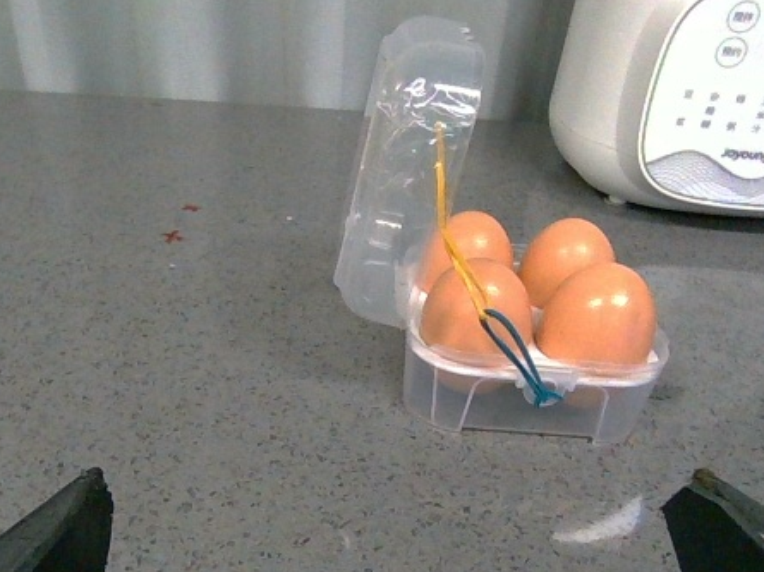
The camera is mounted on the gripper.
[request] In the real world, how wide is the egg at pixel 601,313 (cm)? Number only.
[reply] 4.2
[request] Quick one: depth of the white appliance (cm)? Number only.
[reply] 41.3
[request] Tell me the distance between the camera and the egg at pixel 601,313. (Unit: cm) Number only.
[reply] 24.9
